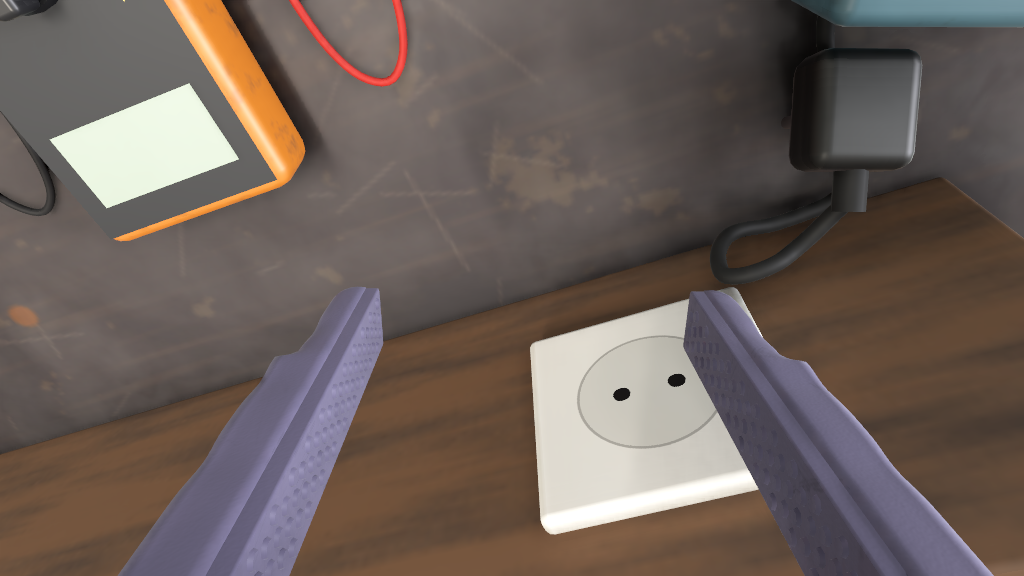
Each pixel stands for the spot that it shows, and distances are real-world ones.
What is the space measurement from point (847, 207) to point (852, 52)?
50 mm

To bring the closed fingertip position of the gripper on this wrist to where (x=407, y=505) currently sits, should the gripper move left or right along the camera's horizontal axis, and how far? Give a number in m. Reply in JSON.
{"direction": "left", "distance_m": 0.043}

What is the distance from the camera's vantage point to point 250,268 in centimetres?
28.4

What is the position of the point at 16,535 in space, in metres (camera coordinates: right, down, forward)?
(-0.226, 0.113, 0.287)

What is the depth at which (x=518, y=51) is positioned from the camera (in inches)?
9.08

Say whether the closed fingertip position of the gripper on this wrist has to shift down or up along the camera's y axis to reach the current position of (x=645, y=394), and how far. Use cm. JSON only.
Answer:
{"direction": "down", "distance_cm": 2.8}

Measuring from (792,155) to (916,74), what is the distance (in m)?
0.043

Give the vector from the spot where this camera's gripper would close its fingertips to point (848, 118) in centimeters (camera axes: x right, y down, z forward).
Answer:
(10.5, -6.4, 3.8)

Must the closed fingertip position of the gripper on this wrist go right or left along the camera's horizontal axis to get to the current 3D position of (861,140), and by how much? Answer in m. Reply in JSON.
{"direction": "right", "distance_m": 0.109}

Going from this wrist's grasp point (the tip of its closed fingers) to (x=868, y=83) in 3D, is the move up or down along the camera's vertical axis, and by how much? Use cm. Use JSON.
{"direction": "up", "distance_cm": 7.5}

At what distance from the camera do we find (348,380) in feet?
0.435

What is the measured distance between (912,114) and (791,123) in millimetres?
37

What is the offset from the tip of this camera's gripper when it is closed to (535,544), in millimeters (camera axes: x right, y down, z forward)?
(1, 71, 24)

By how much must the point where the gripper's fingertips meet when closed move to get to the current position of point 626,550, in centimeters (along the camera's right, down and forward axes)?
(2.7, 6.8, 1.3)

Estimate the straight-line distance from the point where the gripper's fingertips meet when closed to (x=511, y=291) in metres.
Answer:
0.126

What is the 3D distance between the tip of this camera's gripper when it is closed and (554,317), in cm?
10.9

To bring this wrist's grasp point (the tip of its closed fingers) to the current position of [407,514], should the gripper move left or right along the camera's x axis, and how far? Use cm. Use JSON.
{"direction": "left", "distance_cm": 4.2}

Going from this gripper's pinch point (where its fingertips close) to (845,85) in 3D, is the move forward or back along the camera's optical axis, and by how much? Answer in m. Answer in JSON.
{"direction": "forward", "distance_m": 0.037}

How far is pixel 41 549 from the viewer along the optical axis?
27.3cm

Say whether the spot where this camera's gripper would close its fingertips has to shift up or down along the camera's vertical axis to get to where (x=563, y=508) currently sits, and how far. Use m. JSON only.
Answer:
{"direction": "down", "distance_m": 0.058}
